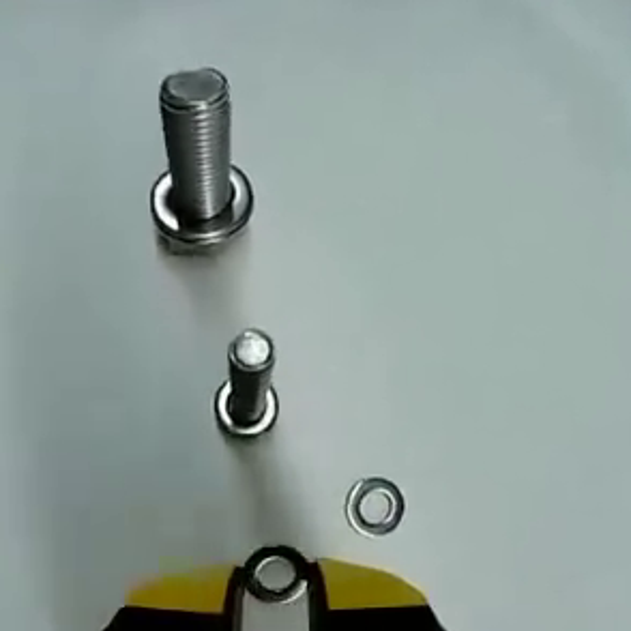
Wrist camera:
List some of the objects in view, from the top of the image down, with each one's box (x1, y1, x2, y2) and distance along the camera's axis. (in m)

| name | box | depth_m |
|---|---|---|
| silver metal bolt | [152, 69, 253, 249] | 0.140 |
| silver metal bolt | [215, 328, 279, 438] | 0.121 |

